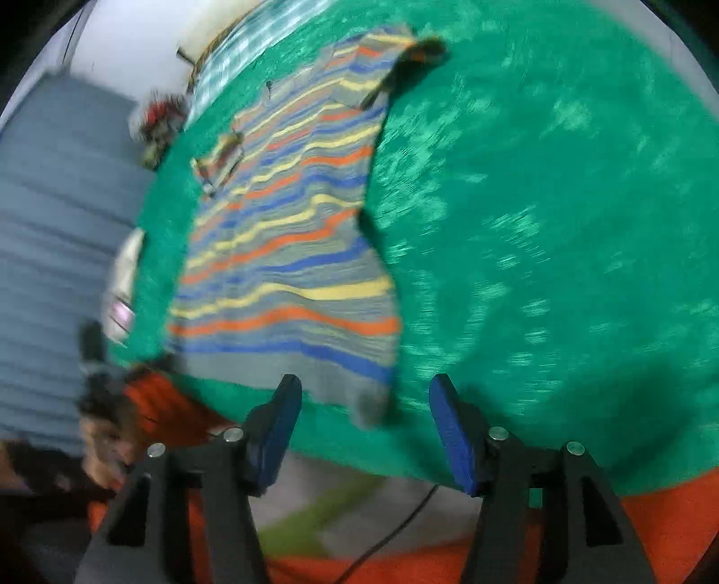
Operator: How far off is the spot at (312,304) from whoever took this picture?
a) 8.1 in b) 4.1 in c) 2.1 in
Robot: a)
Operator: is the spot at (331,192) further away than 20 in from cam
a) No b) Yes
Robot: a)
Operator: is the camera less than 7.2 in away from the spot at (237,272)
a) Yes b) No
Robot: b)
Operator: Of the spot at (549,219) and the spot at (498,141), which is a longer way from the camera?
a) the spot at (549,219) b) the spot at (498,141)
Robot: b)
Operator: How far into the scene is the spot at (512,247), counting from the camera?
a) 9.6 in b) 2.8 in c) 1.5 in d) 5.2 in
Robot: d)
Operator: What's the depth of the spot at (543,194) in this frame?
a) 4.8 in b) 2.8 in
Robot: a)
Operator: distance the spot at (549,219) and the spot at (512,247)
a) 0.5 in b) 1.1 in c) 2.3 in d) 4.7 in
Robot: b)
Operator: The spot at (237,272) from the spot at (312,304), distance?
a) 1.0 in b) 5.0 in c) 1.7 in d) 2.9 in
Robot: b)
